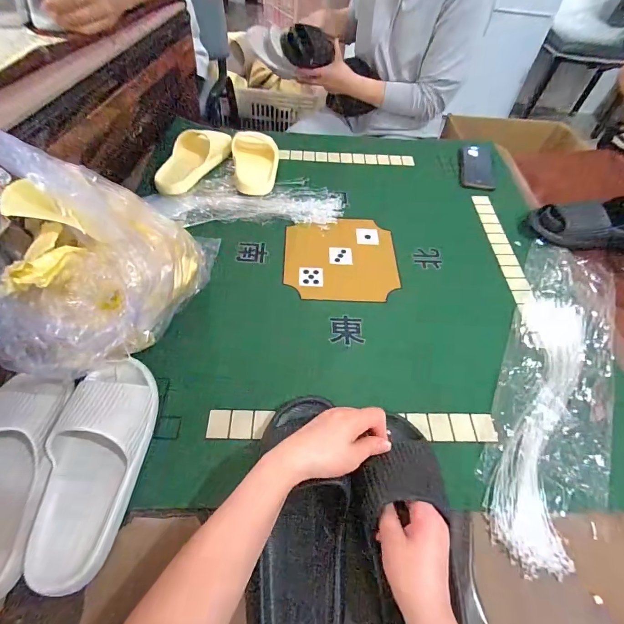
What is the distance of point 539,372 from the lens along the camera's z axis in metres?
0.55

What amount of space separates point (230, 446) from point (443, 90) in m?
1.09

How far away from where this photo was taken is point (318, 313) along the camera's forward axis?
0.61m

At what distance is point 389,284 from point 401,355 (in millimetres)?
150

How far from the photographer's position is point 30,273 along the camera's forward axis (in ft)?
1.37

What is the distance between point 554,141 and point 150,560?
1486 mm

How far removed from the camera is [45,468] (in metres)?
0.42

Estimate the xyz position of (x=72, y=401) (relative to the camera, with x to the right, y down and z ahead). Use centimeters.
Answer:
(-31.0, 11.6, 45.9)

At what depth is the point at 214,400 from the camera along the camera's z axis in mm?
513

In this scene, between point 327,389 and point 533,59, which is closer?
point 327,389

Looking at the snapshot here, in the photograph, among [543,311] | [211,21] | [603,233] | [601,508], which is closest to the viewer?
[601,508]

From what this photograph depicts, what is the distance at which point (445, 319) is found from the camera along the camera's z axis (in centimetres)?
61.8

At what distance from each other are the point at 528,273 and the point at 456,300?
0.556 ft

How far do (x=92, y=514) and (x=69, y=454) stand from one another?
0.07 metres

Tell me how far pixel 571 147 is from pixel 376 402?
1.14m

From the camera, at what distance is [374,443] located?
39.8cm

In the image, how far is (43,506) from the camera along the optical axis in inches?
15.84

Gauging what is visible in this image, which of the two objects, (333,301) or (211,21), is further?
(211,21)

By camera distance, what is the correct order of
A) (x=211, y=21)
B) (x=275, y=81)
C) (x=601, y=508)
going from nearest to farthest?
1. (x=601, y=508)
2. (x=211, y=21)
3. (x=275, y=81)

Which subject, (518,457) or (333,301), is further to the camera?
(333,301)

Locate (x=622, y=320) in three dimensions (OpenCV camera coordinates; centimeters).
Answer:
(54.2, 1.5, 62.1)

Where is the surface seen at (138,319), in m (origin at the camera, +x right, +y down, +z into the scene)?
(-0.209, 0.009, 0.429)

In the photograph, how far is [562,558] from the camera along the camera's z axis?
0.40 m
